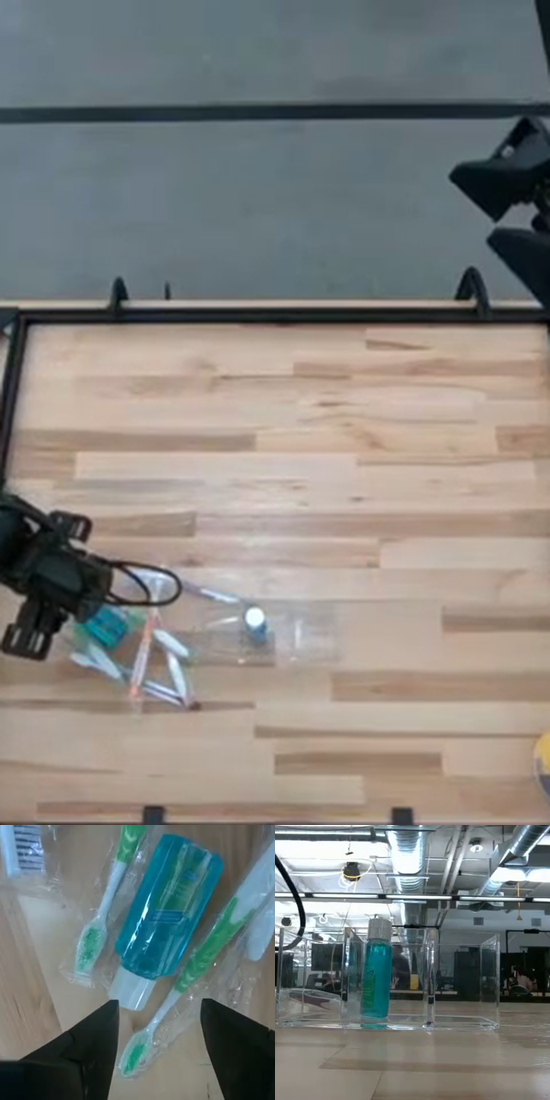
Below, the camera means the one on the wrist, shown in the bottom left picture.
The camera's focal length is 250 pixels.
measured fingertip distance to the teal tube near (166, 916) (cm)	4.9
